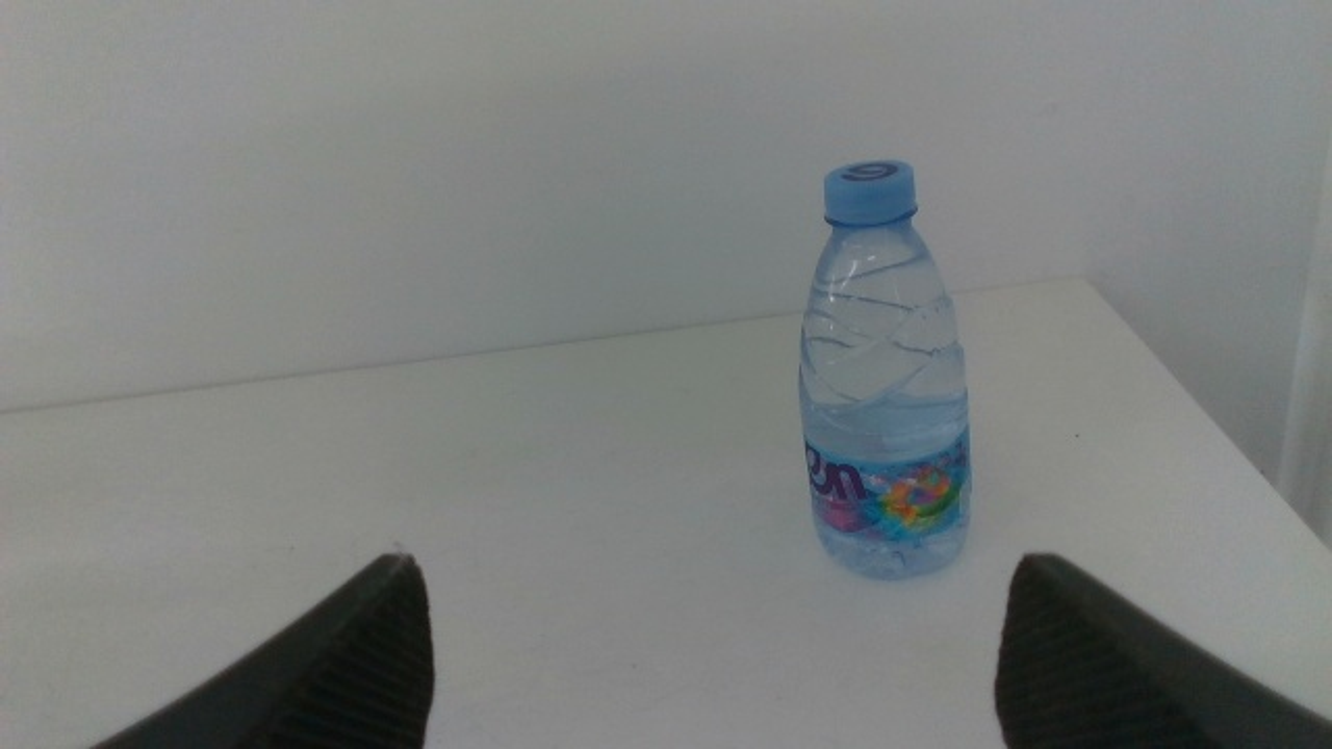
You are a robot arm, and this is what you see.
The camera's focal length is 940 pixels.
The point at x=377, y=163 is 127 mm above the tabletop.
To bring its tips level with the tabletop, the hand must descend 178 mm.
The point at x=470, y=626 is 0 mm above the tabletop.
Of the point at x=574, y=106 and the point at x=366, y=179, the point at x=366, y=179 is lower.
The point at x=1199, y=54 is 134 mm above the tabletop.
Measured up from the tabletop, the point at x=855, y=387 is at 93 mm.
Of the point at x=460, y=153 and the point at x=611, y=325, the point at x=611, y=325 is lower.
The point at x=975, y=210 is 54 mm above the tabletop.
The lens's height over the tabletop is 261 mm.
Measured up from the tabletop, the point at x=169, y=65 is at 201 mm.
